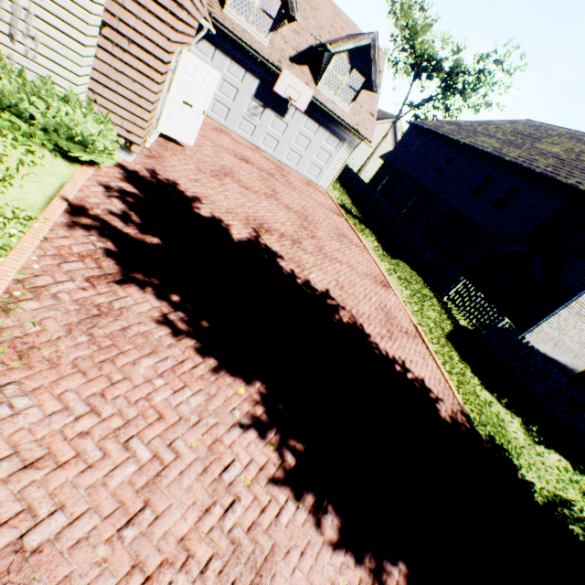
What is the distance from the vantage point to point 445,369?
9.26 meters

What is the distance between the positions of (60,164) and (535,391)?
14796 millimetres

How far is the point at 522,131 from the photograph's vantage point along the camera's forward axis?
20516 millimetres

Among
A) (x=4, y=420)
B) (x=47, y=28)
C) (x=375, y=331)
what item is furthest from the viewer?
(x=375, y=331)

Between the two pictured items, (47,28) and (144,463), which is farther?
(47,28)

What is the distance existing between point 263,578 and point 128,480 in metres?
1.81

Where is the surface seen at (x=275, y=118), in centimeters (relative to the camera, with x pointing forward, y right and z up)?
(1510, -87, 899)

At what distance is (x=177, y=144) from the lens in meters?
9.44

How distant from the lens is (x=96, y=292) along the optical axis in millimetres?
4207

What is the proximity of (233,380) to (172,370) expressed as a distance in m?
0.93

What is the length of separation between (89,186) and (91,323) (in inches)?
125

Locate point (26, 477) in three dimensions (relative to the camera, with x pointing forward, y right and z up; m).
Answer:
(2.67, -2.42, -1.69)

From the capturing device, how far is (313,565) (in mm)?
3533

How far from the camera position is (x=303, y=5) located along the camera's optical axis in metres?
15.1

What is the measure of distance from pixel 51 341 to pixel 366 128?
1755cm

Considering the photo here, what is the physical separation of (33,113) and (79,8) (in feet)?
6.18

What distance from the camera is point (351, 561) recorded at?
12.5 feet

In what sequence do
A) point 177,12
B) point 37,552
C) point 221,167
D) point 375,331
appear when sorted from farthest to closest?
point 221,167 > point 375,331 > point 177,12 > point 37,552

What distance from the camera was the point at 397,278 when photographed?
12727 millimetres

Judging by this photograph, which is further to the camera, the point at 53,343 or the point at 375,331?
the point at 375,331

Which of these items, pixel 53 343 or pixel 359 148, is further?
pixel 359 148

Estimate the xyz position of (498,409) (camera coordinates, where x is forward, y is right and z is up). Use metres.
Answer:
(9.46, 6.67, -3.77)

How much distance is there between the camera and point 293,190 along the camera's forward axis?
13664 mm
